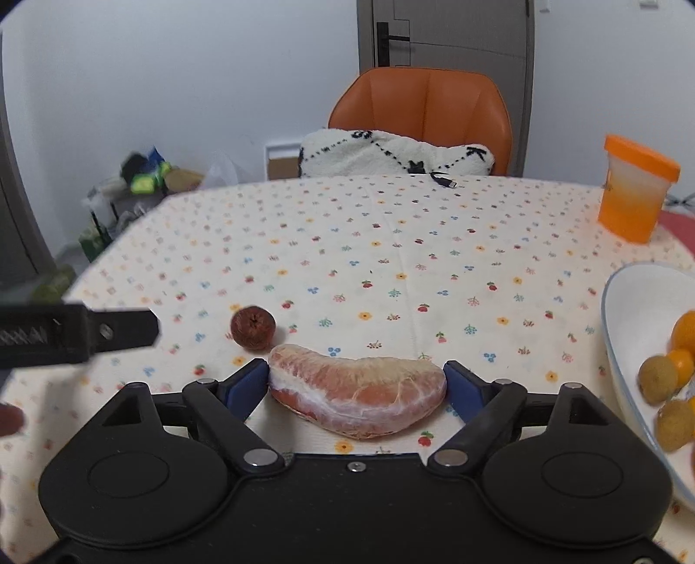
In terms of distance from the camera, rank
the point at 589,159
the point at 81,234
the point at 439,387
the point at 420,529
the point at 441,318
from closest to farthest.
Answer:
the point at 420,529
the point at 439,387
the point at 441,318
the point at 589,159
the point at 81,234

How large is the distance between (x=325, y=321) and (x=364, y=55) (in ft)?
4.848

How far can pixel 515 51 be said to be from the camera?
1.140m

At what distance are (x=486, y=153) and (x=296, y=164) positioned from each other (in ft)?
3.384

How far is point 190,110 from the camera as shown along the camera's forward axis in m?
1.326

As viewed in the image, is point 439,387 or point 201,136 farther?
point 201,136

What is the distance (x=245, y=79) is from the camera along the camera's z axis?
126.4 centimetres

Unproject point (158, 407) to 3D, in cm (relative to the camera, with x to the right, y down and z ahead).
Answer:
(-5.8, 3.5, 7.8)

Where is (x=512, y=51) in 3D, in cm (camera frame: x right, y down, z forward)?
(76.2, -115.1, 114.4)

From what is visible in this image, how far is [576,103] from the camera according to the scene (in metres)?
0.944

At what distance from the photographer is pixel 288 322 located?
0.648ft

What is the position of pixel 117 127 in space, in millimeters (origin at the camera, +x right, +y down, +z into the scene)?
(-1358, -909, 1311)

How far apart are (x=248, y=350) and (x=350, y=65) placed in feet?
4.938

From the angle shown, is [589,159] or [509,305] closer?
[509,305]

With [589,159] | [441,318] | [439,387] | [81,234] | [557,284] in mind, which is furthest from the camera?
[81,234]

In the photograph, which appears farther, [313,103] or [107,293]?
[313,103]

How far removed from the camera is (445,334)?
0.603ft

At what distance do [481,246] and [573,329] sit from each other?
11.0cm

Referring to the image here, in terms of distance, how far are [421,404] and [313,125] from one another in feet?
5.113

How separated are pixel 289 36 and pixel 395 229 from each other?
1439mm

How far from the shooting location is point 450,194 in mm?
351

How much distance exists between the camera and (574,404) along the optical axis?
7.5 cm

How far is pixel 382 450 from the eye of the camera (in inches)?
5.14
